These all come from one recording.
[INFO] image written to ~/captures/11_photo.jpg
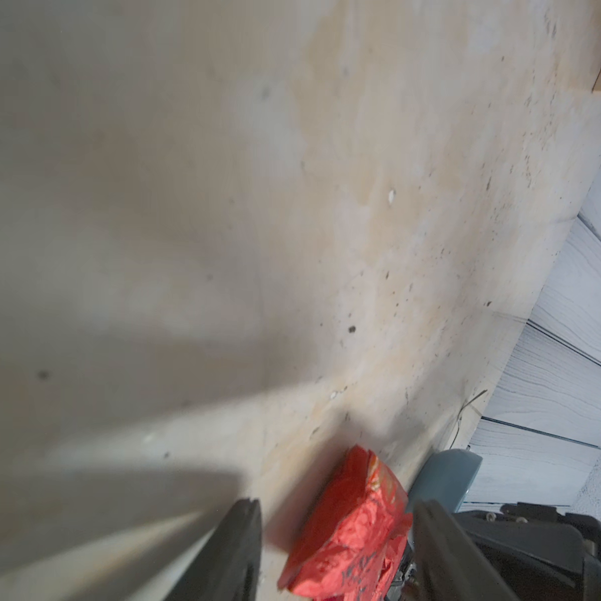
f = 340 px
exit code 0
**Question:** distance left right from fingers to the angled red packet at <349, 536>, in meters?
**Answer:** 0.007 metres to the right

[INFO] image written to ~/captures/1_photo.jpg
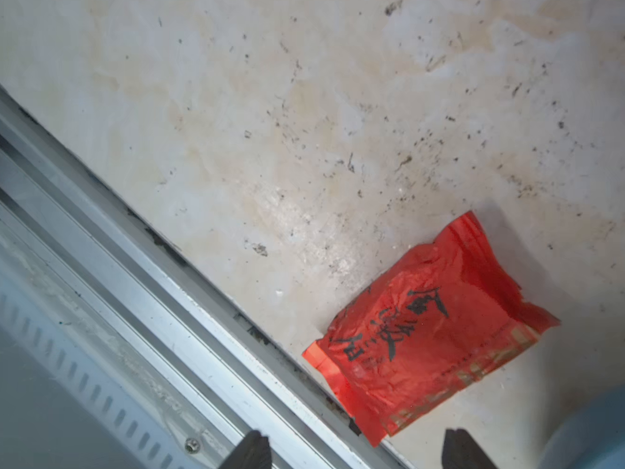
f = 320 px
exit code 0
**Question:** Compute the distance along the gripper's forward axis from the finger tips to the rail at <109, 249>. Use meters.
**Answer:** 0.107 metres

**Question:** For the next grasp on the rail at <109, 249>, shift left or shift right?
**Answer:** left

